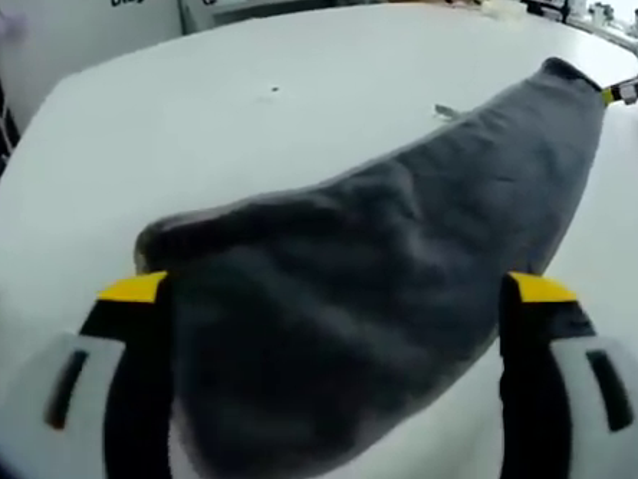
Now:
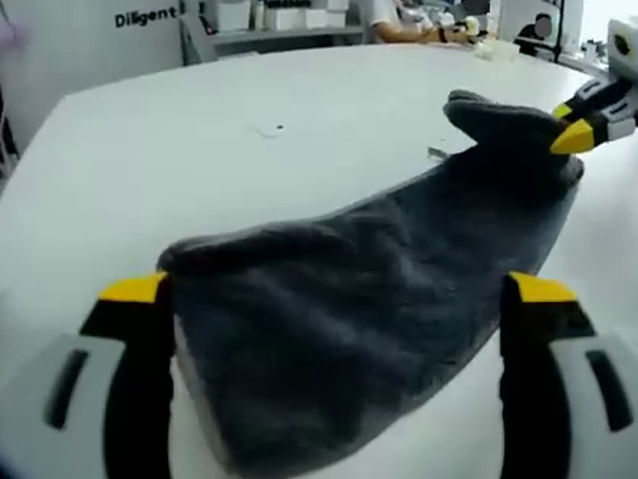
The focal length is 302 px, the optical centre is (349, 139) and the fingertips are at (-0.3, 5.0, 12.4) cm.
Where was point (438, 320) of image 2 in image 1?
[449, 306]
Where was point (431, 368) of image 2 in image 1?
[440, 364]
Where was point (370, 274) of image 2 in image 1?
[371, 252]
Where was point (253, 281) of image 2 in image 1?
[240, 263]
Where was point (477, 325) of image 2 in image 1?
[491, 313]
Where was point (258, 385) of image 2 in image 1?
[246, 385]
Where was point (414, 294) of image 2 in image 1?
[421, 276]
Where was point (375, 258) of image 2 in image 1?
[378, 233]
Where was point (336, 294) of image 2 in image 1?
[333, 277]
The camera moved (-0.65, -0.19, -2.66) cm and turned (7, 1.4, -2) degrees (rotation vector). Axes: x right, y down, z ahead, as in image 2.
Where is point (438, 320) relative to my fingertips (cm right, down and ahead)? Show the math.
Same point in image 1: (449, 306)
Lens distortion: too large to triangulate
Estimated depth ≈ 16.5 cm
Right of the camera ≈ 5.8 cm
Down from the camera ≈ 11.7 cm
Offset = (right, down, depth) - fingertips = (5.8, 11.7, 16.5) - (-0.3, 5.0, 12.4) = (6.1, 6.7, 4.1) cm
Is that point where the fingertips would close? no
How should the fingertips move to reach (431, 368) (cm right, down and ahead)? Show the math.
Same point in image 1: (440, 364)
Lens distortion: too large to triangulate
Estimated depth ≈ 13.5 cm
Right of the camera ≈ 4.9 cm
Down from the camera ≈ 13.5 cm
Offset = (right, down, depth) - fingertips = (4.9, 13.5, 13.5) - (-0.3, 5.0, 12.4) = (5.2, 8.5, 1.1) cm
Is that point where the fingertips would close? no
